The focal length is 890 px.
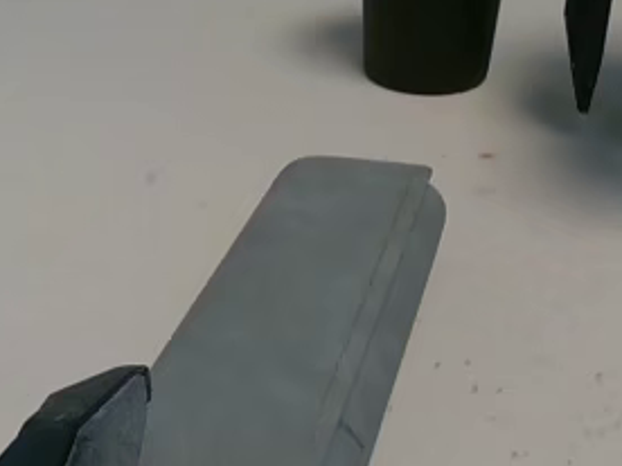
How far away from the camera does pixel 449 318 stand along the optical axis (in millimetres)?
268

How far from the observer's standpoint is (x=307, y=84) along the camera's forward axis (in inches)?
16.62

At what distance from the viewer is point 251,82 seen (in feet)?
1.384

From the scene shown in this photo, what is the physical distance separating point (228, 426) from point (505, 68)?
29.5 cm

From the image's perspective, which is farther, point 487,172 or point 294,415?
point 487,172

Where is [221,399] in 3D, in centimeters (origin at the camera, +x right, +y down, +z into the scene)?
(-2.0, 3.9, 20.2)

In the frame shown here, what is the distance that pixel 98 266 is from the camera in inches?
11.50

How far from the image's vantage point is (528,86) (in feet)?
1.376

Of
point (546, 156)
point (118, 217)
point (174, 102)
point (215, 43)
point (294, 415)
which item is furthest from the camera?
point (215, 43)

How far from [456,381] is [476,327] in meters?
0.026

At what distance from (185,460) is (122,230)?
0.139 metres

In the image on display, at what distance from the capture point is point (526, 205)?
325mm

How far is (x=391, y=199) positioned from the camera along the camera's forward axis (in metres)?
0.273

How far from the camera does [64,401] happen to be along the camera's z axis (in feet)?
0.339

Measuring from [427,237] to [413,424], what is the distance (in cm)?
6.8

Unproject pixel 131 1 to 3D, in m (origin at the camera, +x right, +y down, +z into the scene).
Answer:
(-0.103, -0.133, 0.524)

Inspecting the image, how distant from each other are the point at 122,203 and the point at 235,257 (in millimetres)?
92

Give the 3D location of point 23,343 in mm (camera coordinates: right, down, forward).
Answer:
(-84, 32, 258)

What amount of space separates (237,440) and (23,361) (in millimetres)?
89

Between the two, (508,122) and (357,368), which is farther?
(508,122)

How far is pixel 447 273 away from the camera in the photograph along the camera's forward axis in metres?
0.288

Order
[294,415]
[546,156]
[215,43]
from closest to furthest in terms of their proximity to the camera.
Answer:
[294,415] < [546,156] < [215,43]

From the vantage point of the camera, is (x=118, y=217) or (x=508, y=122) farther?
(x=508, y=122)
